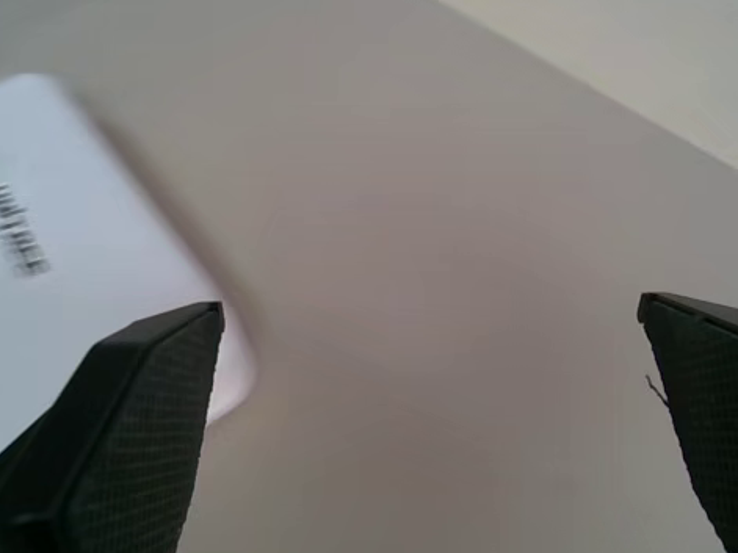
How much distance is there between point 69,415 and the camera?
0.06 meters

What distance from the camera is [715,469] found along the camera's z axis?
0.08 meters

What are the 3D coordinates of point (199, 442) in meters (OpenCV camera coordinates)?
(-0.025, 0.024, 0.091)

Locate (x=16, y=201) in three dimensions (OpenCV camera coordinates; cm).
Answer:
(-12.6, -2.7, 22.1)

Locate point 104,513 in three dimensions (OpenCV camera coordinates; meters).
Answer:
(-0.026, 0.023, 0.061)

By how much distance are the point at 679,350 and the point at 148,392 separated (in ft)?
0.24

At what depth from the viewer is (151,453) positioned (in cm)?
7.1

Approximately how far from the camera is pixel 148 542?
0.229ft

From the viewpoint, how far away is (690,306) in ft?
0.29

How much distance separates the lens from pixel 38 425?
0.06 metres

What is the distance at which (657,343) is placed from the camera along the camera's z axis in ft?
0.32

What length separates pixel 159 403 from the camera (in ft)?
0.24

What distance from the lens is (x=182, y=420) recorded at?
0.271 ft
